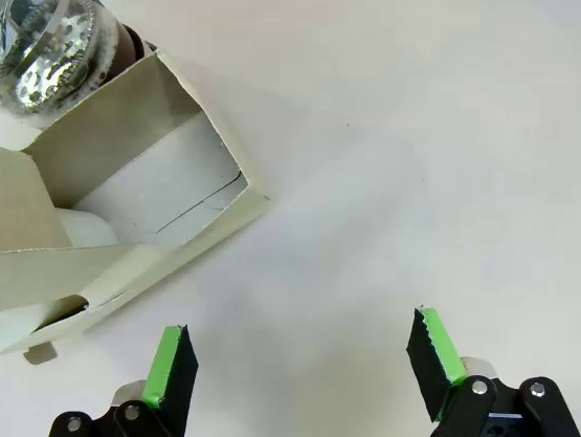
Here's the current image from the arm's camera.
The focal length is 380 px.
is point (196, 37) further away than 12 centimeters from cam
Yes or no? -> Yes.
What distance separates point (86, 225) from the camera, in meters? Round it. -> 0.23
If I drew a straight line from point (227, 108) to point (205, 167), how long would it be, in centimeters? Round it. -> 4
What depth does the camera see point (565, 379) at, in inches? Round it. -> 8
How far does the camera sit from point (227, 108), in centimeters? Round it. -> 26
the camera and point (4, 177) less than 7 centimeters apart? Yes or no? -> No.
